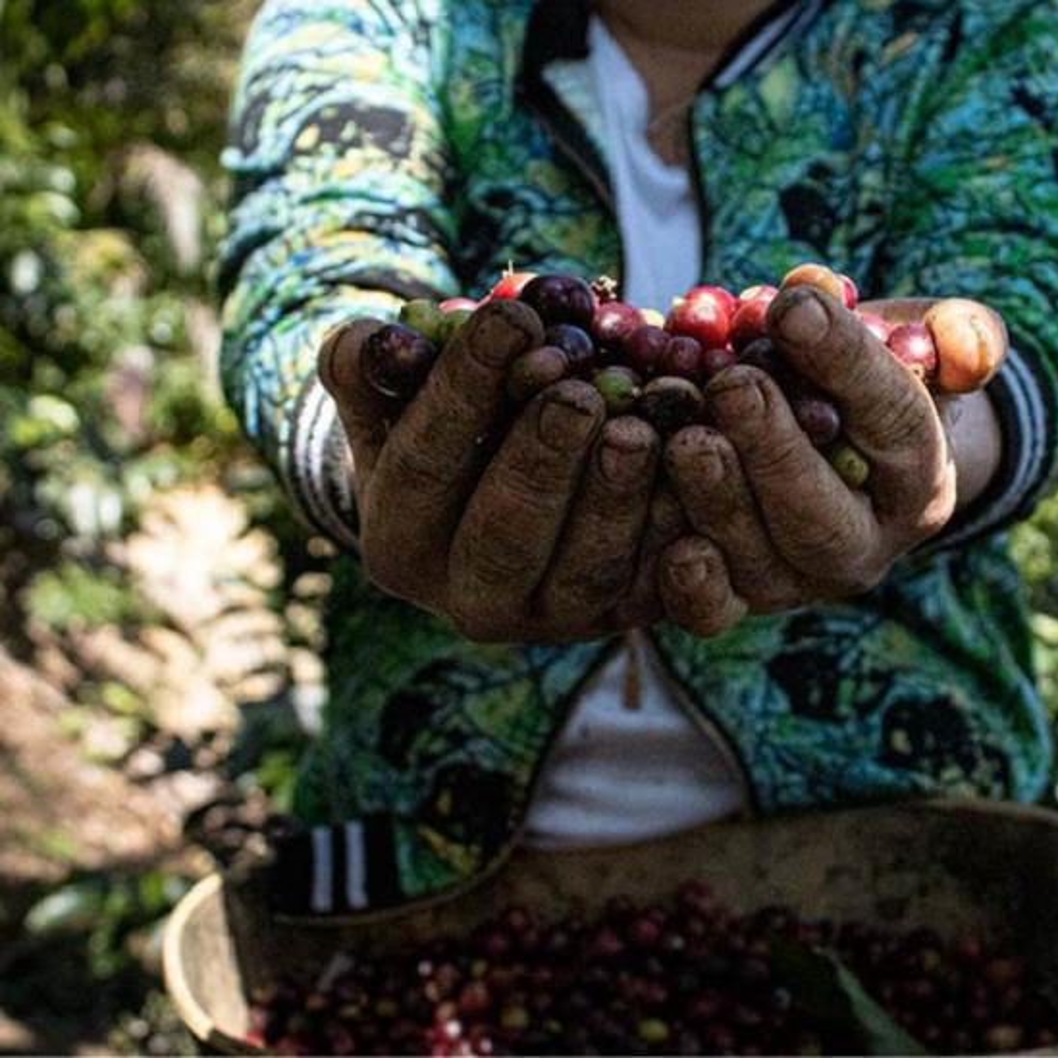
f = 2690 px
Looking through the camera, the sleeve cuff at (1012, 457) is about 35.8 inches away.
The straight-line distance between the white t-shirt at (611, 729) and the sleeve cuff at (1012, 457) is 7.4 inches.
